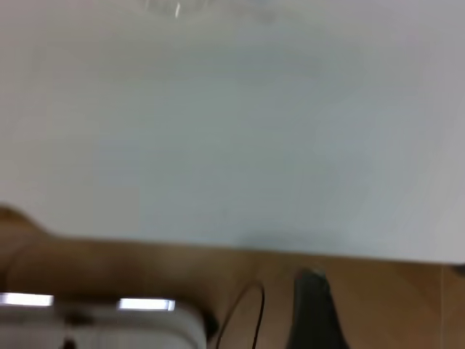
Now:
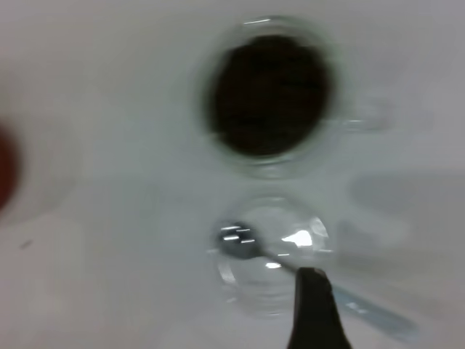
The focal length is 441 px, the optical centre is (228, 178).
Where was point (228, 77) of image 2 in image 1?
out of view
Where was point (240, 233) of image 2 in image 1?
out of view
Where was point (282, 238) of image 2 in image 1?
out of view
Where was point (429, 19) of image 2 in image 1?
out of view
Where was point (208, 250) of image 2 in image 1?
out of view
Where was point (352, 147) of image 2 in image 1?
out of view
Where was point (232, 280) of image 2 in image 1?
out of view
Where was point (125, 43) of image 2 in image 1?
out of view
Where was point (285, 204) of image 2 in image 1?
out of view
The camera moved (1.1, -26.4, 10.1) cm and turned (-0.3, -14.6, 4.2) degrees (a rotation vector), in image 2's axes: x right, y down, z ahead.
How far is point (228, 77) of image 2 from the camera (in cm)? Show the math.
Same point in image 1: out of view, so can't triangulate
Depth by eye ≈ 27.6 cm
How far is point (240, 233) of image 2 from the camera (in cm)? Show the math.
Same point in image 1: out of view, so can't triangulate
Depth by eye ≈ 33.4 cm
